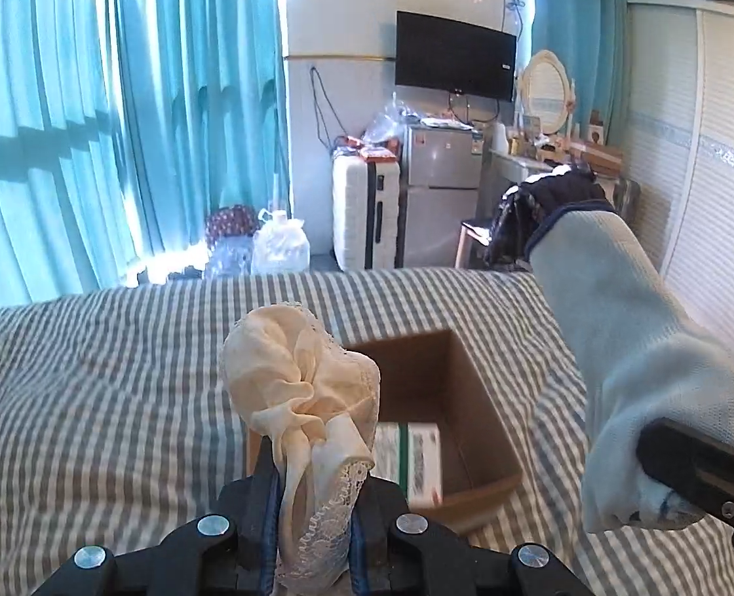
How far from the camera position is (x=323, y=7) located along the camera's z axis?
5.652 ft

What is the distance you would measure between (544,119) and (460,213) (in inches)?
36.27

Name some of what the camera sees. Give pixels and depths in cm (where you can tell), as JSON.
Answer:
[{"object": "striped bed", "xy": [29, 422], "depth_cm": 32.4}, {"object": "cream lace garment", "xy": [301, 390]}, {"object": "open cardboard box", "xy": [461, 396], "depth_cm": 40.9}, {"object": "suitcase", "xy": [363, 213], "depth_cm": 191.3}]

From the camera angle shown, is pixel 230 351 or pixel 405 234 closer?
pixel 230 351

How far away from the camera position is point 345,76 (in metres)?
1.938

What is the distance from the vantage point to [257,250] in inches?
66.90

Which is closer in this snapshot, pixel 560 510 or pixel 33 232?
pixel 560 510

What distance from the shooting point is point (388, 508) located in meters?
0.082

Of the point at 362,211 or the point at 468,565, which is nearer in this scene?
the point at 468,565

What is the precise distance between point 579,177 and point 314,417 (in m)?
1.539

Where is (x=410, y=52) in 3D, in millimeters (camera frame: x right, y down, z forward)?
(276, -1315, 1861)

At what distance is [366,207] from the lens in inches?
74.70

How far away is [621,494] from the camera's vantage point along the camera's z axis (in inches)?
4.08

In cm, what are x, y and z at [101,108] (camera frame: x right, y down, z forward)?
(-126.1, -100.9, 153.9)

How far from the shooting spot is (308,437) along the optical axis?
0.094m

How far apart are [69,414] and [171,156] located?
6.629 feet

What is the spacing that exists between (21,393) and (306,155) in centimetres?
196.6

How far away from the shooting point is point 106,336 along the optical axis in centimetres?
52.3
